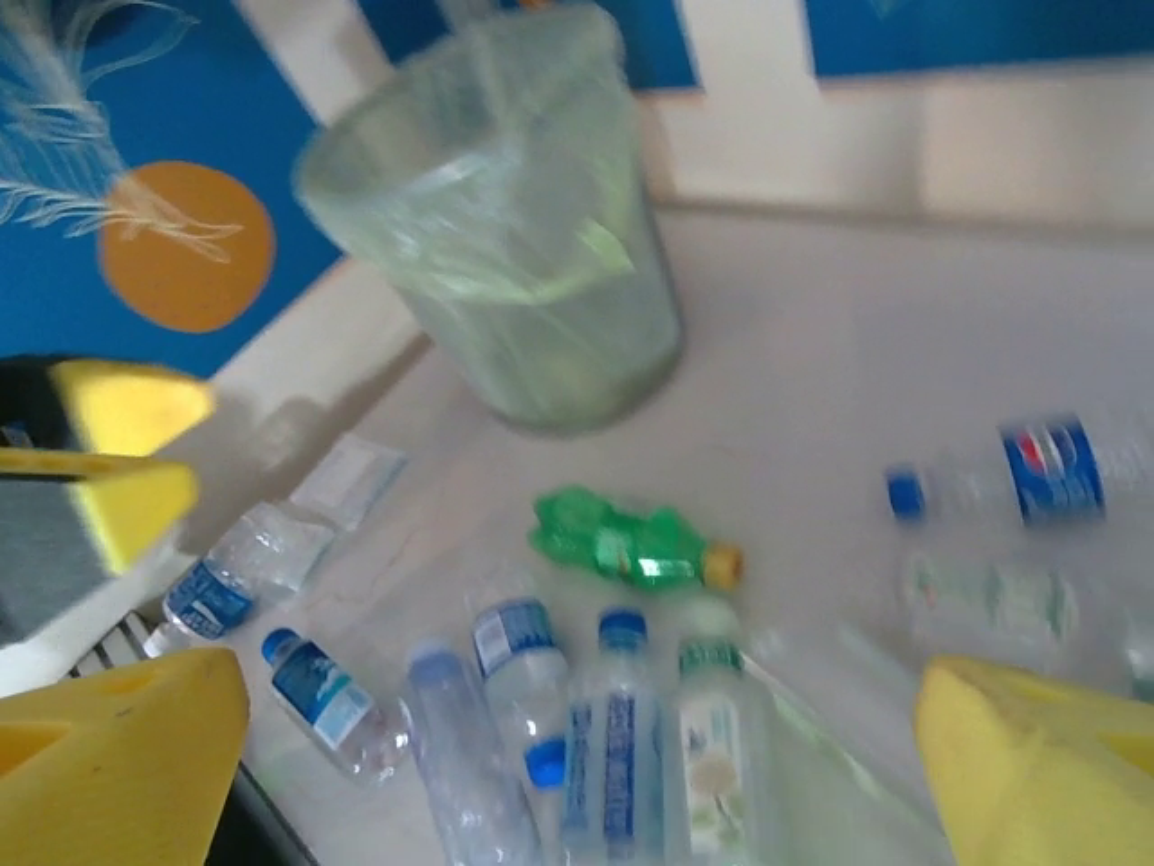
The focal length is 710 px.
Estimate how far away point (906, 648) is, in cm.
41.1
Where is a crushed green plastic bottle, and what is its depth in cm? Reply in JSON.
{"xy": [651, 551], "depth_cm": 47.4}
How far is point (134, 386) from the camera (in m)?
0.32
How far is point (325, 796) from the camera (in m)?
0.51
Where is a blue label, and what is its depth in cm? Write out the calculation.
Pixel: (1048, 451)
Opposite edges: (1044, 420), (1062, 516)
Apparent size = sqrt((1062 - 1044)^2 + (516 - 420)^2) = 98 px
True size ≈ 5.7 cm
Depth = focal length * true size / apparent size = 710 * 5.7 / 98 = 41.3 cm
